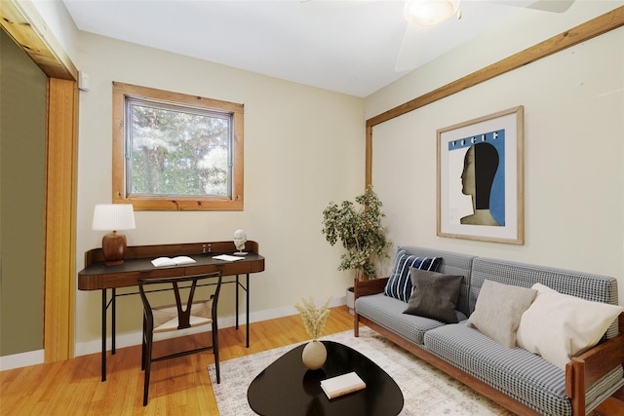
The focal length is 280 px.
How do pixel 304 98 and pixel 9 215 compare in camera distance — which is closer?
pixel 9 215

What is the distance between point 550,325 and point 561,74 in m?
1.81

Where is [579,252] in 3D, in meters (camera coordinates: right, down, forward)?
(1.92, 0.32, 2.00)

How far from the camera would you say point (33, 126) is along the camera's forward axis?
237 cm

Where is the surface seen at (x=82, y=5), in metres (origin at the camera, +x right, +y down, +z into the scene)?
(-1.85, -1.64, 2.26)

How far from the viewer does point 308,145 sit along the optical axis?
3693 mm

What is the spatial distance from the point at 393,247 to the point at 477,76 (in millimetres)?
2061

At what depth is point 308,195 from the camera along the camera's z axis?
3.70 metres

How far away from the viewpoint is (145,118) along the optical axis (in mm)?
2895

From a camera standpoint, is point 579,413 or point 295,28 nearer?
point 579,413

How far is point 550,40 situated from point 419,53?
3.24 feet

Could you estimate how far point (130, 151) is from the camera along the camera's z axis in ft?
9.25

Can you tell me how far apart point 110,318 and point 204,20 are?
2.85 m

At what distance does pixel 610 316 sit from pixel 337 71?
10.4 feet

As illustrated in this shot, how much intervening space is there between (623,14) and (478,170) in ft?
4.26

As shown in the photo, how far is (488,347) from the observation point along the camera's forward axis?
1.85 meters

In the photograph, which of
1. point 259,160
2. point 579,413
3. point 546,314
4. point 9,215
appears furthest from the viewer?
point 259,160

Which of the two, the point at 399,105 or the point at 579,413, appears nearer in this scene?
the point at 579,413

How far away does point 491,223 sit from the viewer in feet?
8.27

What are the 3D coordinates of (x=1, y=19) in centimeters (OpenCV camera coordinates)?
(-180, -109, 162)

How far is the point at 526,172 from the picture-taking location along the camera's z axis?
7.52ft

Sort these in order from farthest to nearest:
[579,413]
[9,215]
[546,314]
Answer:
[9,215], [546,314], [579,413]

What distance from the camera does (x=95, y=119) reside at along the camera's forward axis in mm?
2627
